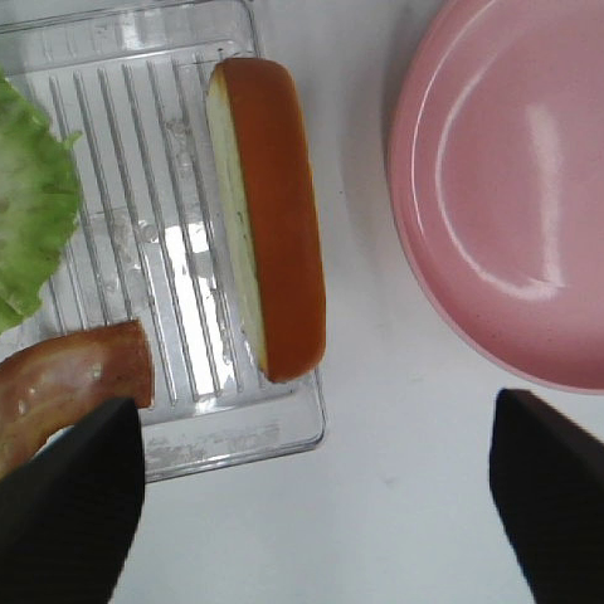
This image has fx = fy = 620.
fingertip distance (the bread at column 272, row 214): 6.3 cm.
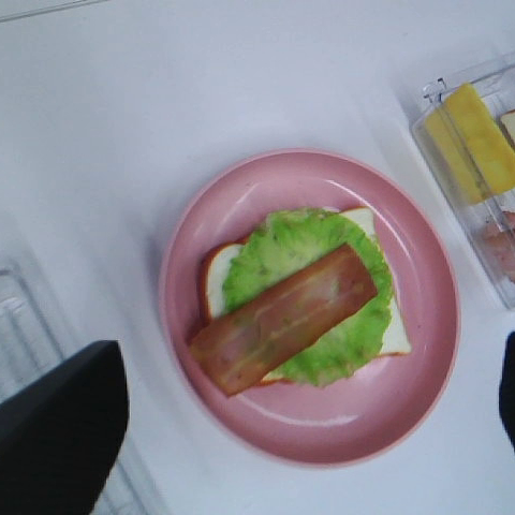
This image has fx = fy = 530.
fingertip distance (the bacon strip at column 287, row 317): 21.0 cm.
